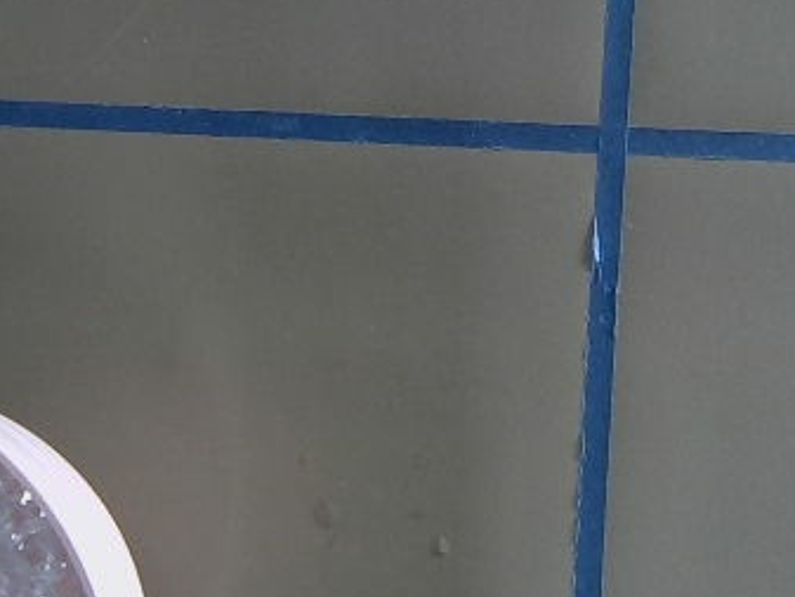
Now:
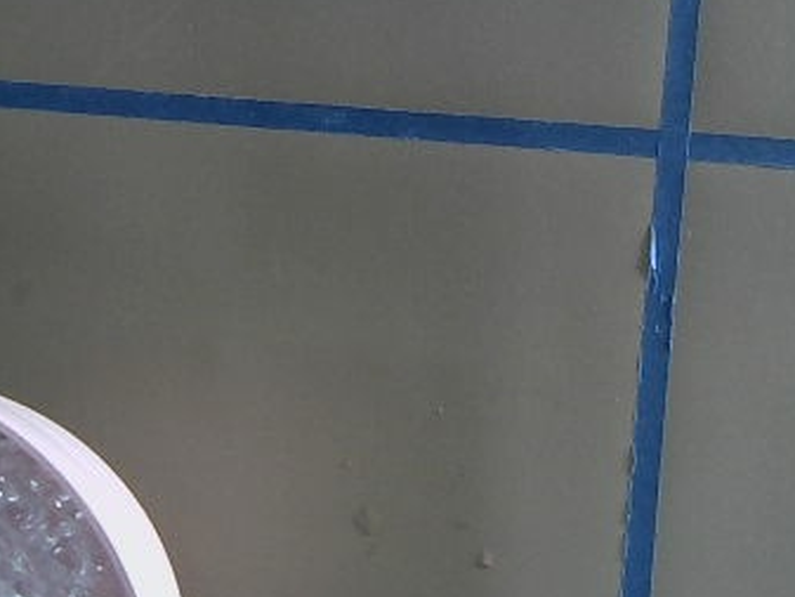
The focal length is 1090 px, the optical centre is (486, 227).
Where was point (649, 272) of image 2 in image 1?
[593, 264]
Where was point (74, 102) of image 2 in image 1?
[35, 116]
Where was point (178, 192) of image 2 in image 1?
[136, 200]
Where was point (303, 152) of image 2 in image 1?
[256, 157]
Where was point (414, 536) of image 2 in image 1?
[371, 527]
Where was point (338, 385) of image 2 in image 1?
[295, 383]
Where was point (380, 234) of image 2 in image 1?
[332, 235]
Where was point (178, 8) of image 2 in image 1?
[132, 23]
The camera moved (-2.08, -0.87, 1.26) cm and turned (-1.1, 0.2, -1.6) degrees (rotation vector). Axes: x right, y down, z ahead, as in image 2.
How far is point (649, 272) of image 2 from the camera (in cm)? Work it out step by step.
In image 1: (593, 264)
Lens distortion: small
Corrected for the turn = (593, 264) rotated by (1.1, -0.2, 1.6) degrees = (588, 246)
Shift in x = 588 - 649 = -61 px
Pixels from centre = 588 - 486 = 102 px
Depth = (focal length * move right - pixels from centre * move ahead) / shift = (1090 * (-2.08) - 102 * 1.26) / (-61) = (-2267.2 - 128.52) / (-61) = -2395.72 / (-61) = 39.3 cm
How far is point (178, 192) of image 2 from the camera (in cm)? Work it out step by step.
In image 1: (136, 200)
Lens distortion: small
Corrected for the turn = (136, 200) rotated by (1.1, -0.2, 1.6) degrees = (133, 169)
Shift in x = 133 - 178 = -45 px
Pixels from centre = 133 - 486 = -353 px
Depth = (focal length * move right - pixels from centre * move ahead) / shift = (1090 * (-2.08) - (-353) * 1.26) / (-45) = (-2267.2 - (-444.78)) / (-45) = -1822.42 / (-45) = 40.5 cm
